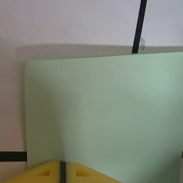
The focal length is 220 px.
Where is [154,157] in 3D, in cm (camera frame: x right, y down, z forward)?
(3.3, 3.6, 12.6)

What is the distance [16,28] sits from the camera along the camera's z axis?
0.252 feet

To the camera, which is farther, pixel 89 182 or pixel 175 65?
pixel 175 65

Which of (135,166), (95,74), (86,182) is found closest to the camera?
(86,182)

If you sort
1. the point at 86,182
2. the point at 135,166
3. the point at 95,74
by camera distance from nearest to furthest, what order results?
1. the point at 86,182
2. the point at 95,74
3. the point at 135,166

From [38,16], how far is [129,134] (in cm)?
7.0

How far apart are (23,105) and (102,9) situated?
53 millimetres

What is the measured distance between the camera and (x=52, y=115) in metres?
0.089

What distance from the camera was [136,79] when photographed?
113 millimetres

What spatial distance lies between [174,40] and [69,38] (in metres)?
0.065

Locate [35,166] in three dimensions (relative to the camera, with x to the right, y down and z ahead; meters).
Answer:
(-0.022, 0.030, 0.087)

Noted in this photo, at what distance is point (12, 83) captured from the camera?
7.8 cm

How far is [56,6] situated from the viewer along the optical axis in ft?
0.279

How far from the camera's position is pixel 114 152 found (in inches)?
4.31

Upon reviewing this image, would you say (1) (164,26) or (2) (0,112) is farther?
(1) (164,26)

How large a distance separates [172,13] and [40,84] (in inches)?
3.21

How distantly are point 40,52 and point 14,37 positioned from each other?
11 mm

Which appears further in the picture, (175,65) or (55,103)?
(175,65)

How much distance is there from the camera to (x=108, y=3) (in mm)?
99

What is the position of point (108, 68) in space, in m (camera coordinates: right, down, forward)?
(0.007, -0.010, 0.102)

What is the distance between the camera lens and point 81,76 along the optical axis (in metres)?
0.095

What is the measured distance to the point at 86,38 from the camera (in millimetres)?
94

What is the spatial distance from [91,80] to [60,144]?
3.0 centimetres
